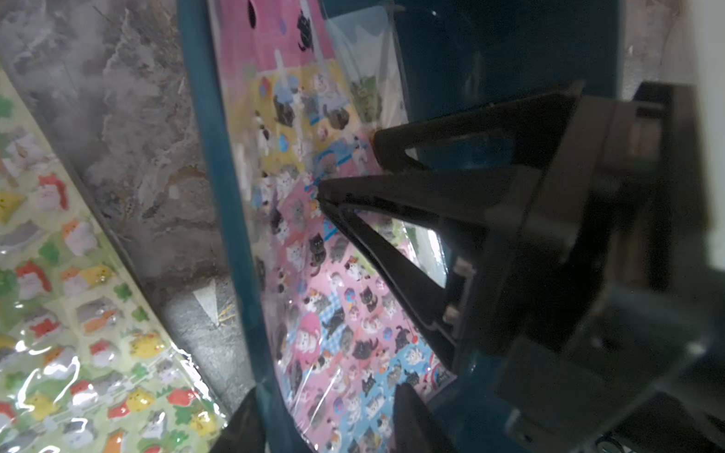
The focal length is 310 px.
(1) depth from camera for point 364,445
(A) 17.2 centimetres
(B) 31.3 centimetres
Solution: A
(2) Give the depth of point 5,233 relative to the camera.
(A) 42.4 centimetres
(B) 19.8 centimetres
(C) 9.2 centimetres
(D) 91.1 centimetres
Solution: C
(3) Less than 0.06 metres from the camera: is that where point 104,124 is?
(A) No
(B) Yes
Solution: A
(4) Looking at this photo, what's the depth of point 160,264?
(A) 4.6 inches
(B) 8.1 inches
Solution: A
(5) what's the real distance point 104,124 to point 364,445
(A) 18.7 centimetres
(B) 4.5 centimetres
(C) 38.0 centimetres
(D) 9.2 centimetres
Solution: A
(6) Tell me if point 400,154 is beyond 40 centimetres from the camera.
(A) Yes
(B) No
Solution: B
